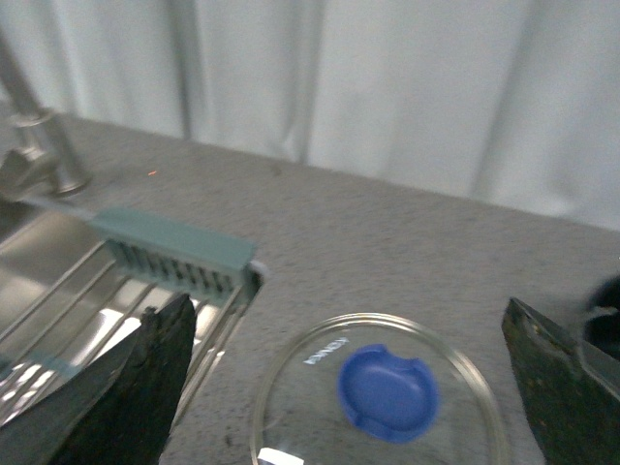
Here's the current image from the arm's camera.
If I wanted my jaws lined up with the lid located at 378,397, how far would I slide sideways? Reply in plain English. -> Relative to the jaws, the side-to-side position of the lid located at 378,397 is 3.1 centimeters right.
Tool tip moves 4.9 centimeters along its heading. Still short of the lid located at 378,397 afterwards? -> Yes
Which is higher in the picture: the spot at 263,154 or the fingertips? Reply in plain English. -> In the picture, the spot at 263,154 appears higher than the fingertips.
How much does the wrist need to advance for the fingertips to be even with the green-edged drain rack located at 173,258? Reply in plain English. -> For the fingertips to be even with the green-edged drain rack located at 173,258, the arm must advance 25.6 centimeters.
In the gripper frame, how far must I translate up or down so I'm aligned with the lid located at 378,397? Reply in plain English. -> The TCP, moving up or down in gripper coordinates to center on the lid located at 378,397, needs to go 13.0 centimeters down.
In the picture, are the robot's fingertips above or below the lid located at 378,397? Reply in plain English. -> In the picture, the robot's fingertips are above the lid located at 378,397.
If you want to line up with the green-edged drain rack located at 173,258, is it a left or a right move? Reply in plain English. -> In the photo, the green-edged drain rack located at 173,258 is found to the left of the gripper.
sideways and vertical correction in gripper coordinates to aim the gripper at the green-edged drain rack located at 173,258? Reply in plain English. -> To line the gripper up with the green-edged drain rack located at 173,258 in its own frame, it should move 15.0 centimeters left and 15.0 centimeters down.
